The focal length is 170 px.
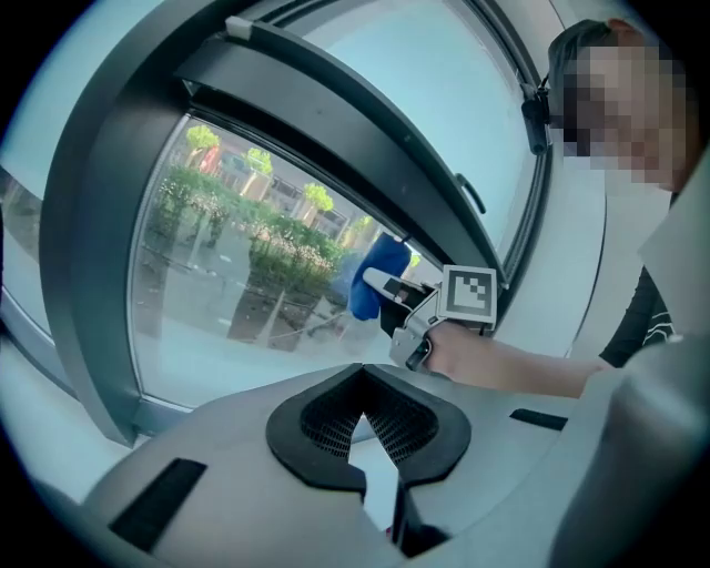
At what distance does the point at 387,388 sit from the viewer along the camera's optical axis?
0.261 ft

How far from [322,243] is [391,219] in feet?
0.43

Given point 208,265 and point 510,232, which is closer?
point 208,265

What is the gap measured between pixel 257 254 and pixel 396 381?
0.911 feet

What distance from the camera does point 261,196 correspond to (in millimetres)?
219

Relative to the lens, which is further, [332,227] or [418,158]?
[332,227]

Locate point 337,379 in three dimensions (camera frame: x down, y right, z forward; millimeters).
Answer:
(52, -11, 83)

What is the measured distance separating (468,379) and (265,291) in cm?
34.7

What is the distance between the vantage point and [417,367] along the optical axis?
0.665ft

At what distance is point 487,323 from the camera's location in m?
0.16

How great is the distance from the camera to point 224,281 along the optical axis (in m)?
0.25

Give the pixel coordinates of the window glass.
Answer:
(223, 279)

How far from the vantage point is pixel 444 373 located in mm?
183

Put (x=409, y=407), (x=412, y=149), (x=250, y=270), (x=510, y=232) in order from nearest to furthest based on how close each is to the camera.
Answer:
(x=409, y=407)
(x=412, y=149)
(x=250, y=270)
(x=510, y=232)

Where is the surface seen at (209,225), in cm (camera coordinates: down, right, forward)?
(-9.0, -23.0, 20.2)

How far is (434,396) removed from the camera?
0.213 ft

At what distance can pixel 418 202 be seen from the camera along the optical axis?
0.795ft

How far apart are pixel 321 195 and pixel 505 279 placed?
0.60 meters
